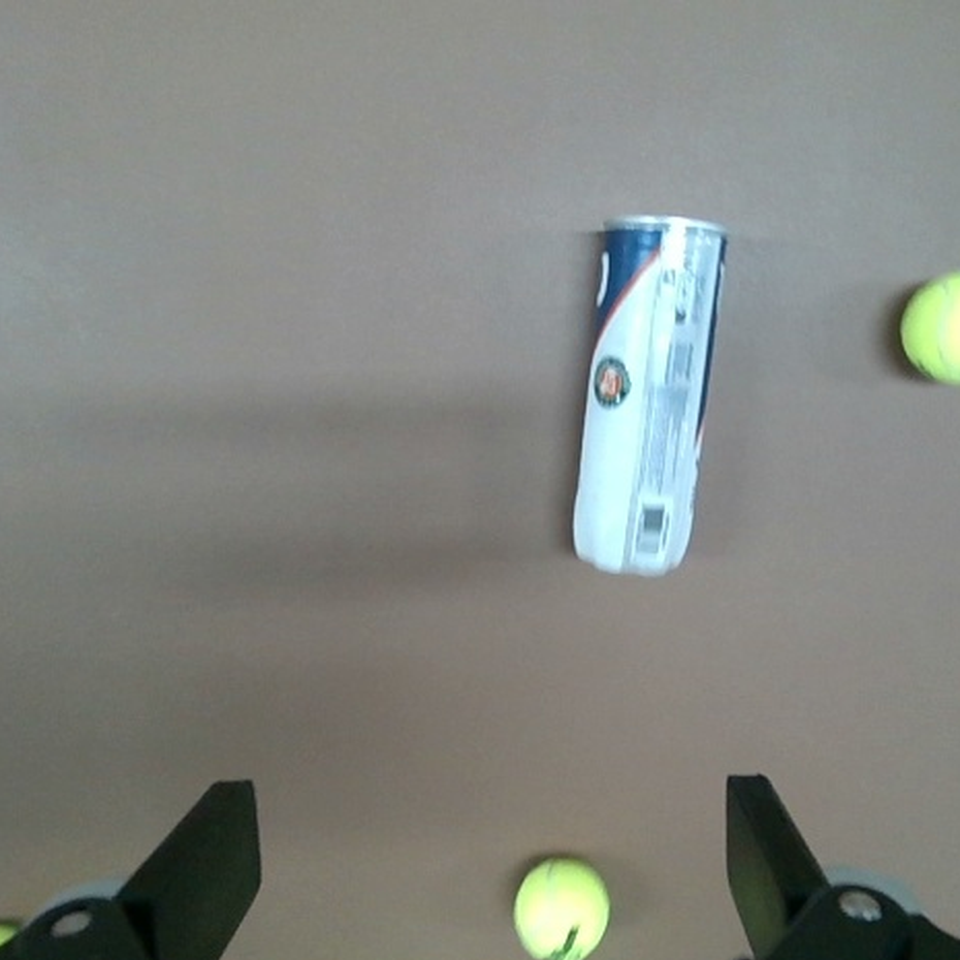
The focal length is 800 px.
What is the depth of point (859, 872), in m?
0.612
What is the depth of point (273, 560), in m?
0.562
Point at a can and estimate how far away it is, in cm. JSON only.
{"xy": [661, 263], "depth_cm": 44.5}
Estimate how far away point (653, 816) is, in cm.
60.4
